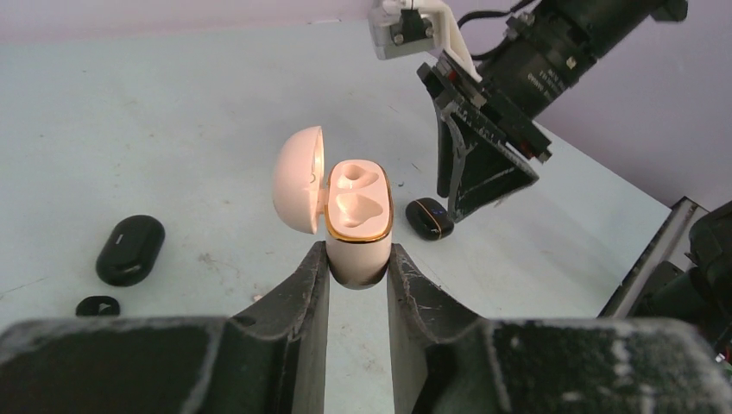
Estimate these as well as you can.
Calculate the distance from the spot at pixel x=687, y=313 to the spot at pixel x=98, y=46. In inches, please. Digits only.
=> 30.9
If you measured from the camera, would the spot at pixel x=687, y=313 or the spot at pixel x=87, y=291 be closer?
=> spot at pixel x=87, y=291
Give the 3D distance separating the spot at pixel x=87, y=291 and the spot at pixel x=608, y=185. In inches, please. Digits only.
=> 26.5
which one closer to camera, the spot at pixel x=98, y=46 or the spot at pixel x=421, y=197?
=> spot at pixel x=421, y=197
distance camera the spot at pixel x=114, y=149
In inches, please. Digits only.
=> 15.5
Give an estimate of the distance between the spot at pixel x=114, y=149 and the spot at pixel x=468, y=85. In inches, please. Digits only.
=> 14.6
